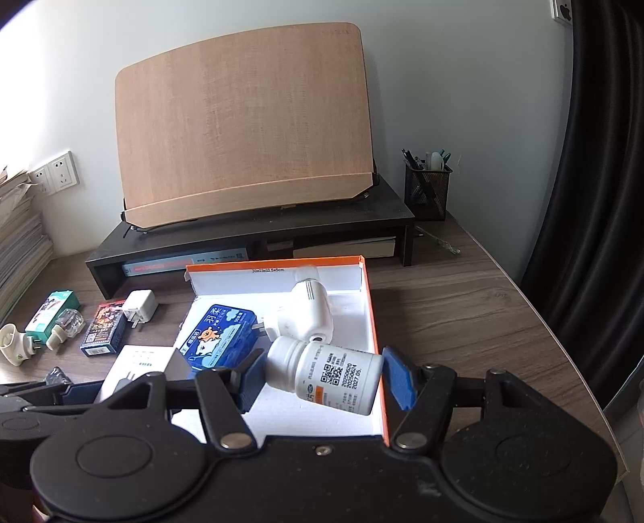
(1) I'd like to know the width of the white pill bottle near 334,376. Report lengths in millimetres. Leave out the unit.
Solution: 27
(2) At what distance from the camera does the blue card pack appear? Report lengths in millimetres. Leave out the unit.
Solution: 283
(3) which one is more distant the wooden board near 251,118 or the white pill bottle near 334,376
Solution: wooden board
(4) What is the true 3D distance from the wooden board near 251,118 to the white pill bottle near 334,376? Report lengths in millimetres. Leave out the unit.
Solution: 378
